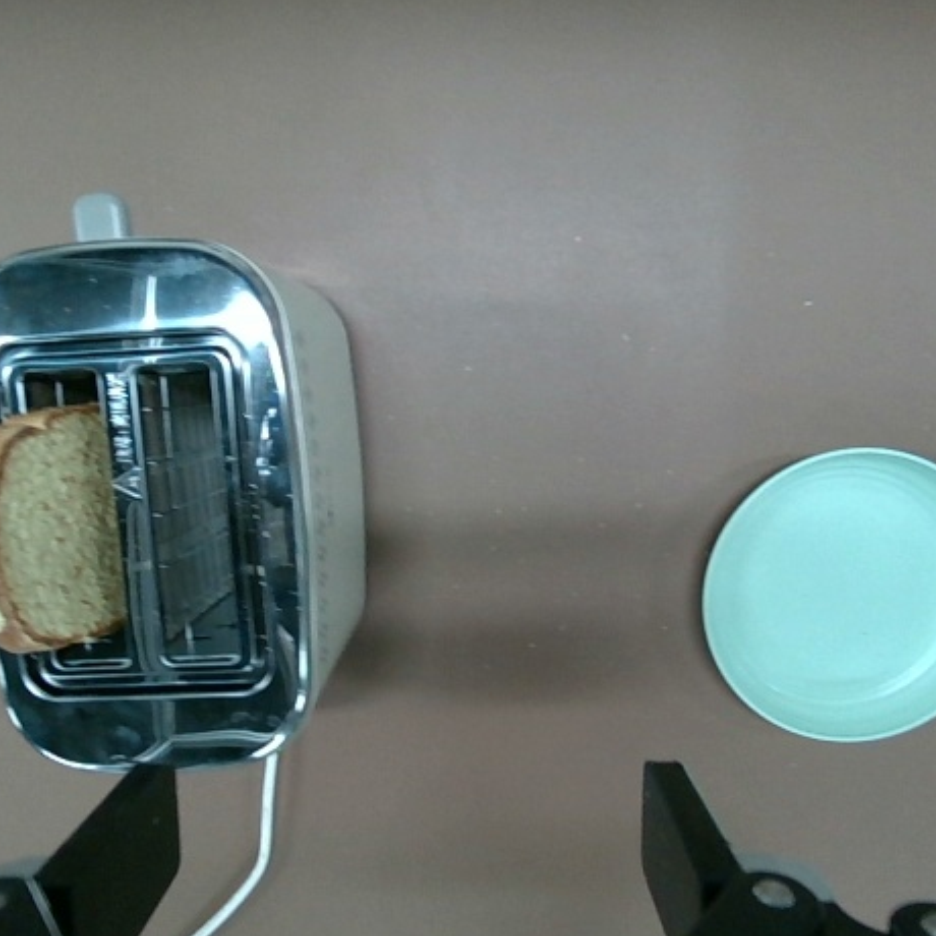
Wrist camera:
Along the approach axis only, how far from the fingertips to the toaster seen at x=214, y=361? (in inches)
7.5
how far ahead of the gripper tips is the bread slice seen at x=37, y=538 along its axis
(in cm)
17.2
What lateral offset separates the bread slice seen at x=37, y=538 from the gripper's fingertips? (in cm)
left by 17.1
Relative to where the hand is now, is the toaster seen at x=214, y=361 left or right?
left
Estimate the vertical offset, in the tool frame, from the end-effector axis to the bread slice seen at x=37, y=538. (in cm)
up by 2.3
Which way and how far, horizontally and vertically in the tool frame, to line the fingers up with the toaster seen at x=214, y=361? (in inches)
left by 3.9 and up by 3.9
